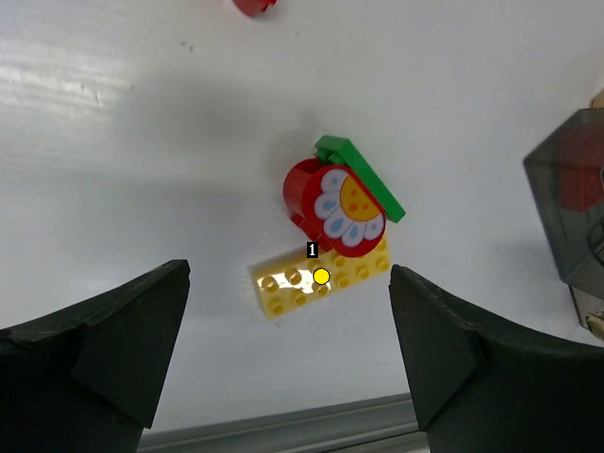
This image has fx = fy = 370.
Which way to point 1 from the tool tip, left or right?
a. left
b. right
b. right

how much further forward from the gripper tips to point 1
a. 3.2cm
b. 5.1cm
b. 5.1cm

